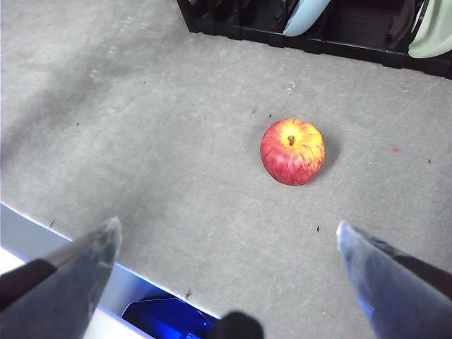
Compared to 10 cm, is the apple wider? No.
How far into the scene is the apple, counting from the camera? 33.9 cm.
